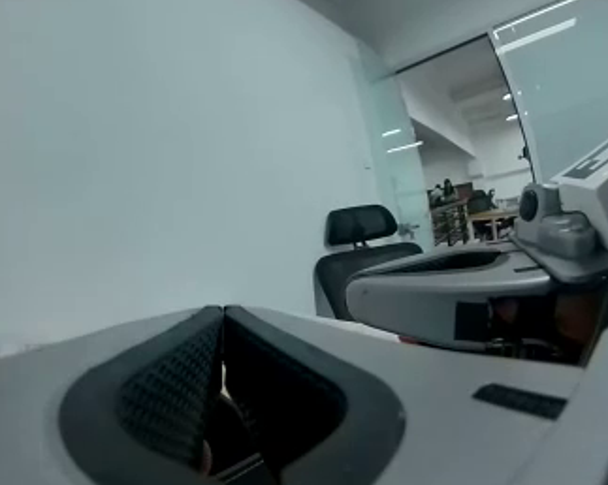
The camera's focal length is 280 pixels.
Input: Looking at this photo, what's the depth of the spot at pixel x=179, y=301? Use a full sentence.
Output: In camera coordinates, the spot at pixel x=179, y=301 has a depth of 0.80 metres.
Input: Which one is farther, camera-wise: the spot at pixel x=290, y=271 or the spot at pixel x=366, y=239? Use a full sentence.
Output: Of the spot at pixel x=290, y=271 and the spot at pixel x=366, y=239, the more distant from the viewpoint is the spot at pixel x=366, y=239.
Input: Can you measure the spot at pixel x=366, y=155 to the spot at pixel x=366, y=239? Use a full sentence.
Output: The real-world distance between the spot at pixel x=366, y=155 and the spot at pixel x=366, y=239 is approximately 0.63 metres.
Input: depth of the spot at pixel x=140, y=200
Use a full sentence.
Output: In this image, the depth of the spot at pixel x=140, y=200 is roughly 0.70 metres.
Input: depth from camera for the spot at pixel x=366, y=155
Use a full sentence.
Output: The depth at the spot at pixel x=366, y=155 is 1.79 metres.
Input: Compute the norm of the vector from the spot at pixel x=179, y=301 to the spot at pixel x=411, y=4. Use a full sentence.
Output: Between the spot at pixel x=179, y=301 and the spot at pixel x=411, y=4, the distance is 3.02 metres.
Input: What's the distance from my viewpoint to the spot at pixel x=432, y=130? Use a full sentence.
Output: From the viewpoint of this photo, the spot at pixel x=432, y=130 is 4.07 metres away.
